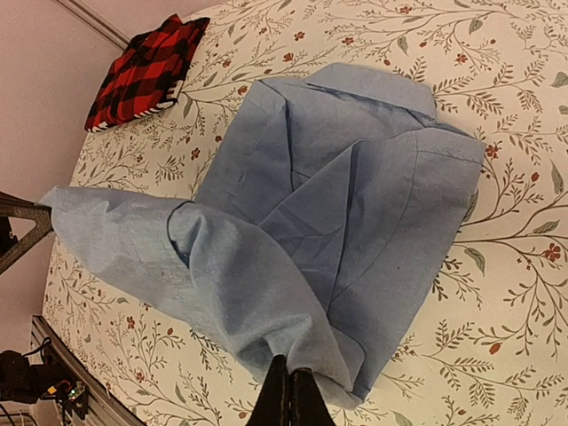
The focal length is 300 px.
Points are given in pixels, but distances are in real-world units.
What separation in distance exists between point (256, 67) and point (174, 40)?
8.10 inches

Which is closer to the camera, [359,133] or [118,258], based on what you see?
[118,258]

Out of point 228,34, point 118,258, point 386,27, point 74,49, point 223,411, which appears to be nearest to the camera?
point 118,258

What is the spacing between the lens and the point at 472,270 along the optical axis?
0.214 meters

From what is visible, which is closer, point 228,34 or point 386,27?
point 386,27

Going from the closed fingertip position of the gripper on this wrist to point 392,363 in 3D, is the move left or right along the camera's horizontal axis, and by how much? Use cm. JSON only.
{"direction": "right", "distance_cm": 8.9}

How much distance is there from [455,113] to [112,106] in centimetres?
53.0

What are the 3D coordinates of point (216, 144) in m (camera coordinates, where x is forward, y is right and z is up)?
(0.370, -0.087, 0.085)

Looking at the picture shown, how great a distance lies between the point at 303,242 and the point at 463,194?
0.149 metres

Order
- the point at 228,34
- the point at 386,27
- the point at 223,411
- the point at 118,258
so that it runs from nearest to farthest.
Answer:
1. the point at 118,258
2. the point at 223,411
3. the point at 386,27
4. the point at 228,34

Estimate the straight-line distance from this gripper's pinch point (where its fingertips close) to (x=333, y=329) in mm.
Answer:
159

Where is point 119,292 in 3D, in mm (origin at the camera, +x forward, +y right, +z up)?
(387, -244, -119)

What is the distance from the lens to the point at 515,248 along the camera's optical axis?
0.660ft

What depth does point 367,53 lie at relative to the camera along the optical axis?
1.015 ft

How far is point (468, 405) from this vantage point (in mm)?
183

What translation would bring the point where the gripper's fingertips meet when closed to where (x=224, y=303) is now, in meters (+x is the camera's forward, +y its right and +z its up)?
(0.012, -0.023, 0.019)

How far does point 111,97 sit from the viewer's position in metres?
0.475

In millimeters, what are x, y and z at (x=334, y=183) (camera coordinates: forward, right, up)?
(270, 44, 25)

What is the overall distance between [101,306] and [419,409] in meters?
0.450

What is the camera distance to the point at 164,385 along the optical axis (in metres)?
0.313

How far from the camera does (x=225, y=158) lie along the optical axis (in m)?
0.351

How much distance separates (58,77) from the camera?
1.691 feet

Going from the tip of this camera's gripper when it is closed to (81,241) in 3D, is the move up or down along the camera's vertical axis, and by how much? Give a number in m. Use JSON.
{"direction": "up", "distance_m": 0.033}

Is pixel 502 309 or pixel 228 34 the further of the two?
pixel 228 34

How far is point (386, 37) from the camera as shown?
1.000 feet

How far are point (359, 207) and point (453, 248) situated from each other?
0.294ft

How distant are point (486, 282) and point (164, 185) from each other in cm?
39.3
